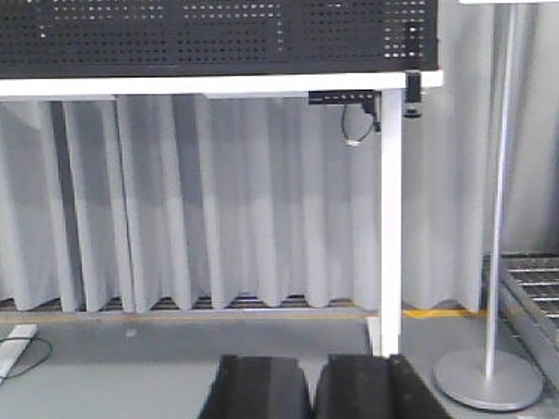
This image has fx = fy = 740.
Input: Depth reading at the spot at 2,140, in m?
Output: 2.19 m from the camera.
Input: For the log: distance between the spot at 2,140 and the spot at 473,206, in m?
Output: Approximately 1.39 m.
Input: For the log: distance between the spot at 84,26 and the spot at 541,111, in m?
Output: It comes to 1.43 m.
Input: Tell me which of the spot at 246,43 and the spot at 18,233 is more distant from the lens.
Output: My answer is the spot at 18,233.
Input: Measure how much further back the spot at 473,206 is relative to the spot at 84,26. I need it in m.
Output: 0.76 m more distance.
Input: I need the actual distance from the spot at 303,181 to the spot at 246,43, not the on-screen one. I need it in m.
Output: 0.82 m or so.
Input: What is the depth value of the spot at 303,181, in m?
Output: 2.20 m.
